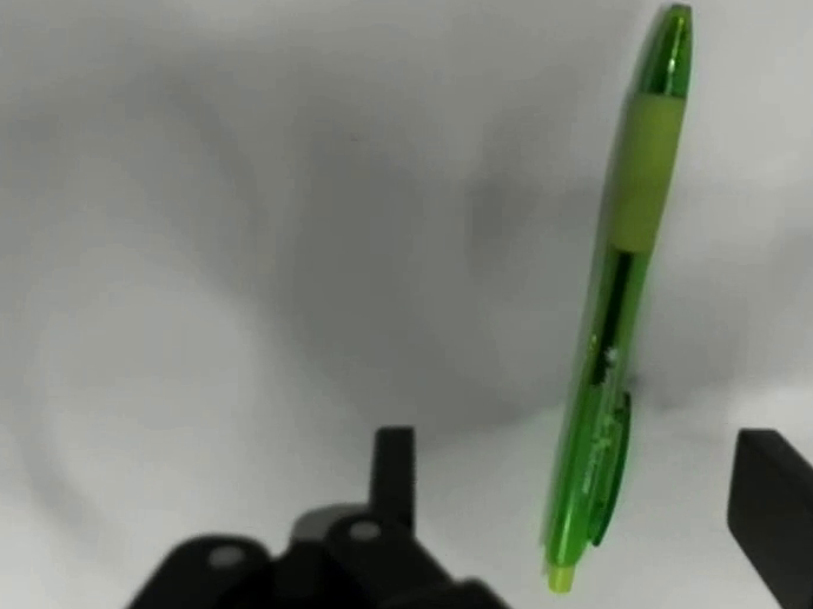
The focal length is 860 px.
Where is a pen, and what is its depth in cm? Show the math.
Location: (615, 304)
Opposite edges: (566, 592), (671, 5)
Apparent span = sqrt((671 - 566)**2 + (592 - 5)**2) = 596 px
True span ~ 13.8 cm
Depth = focal length * true span / apparent span = 860 * 13.8 / 596 = 19.9 cm
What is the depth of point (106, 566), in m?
0.231
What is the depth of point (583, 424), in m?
0.201
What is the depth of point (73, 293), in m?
0.201
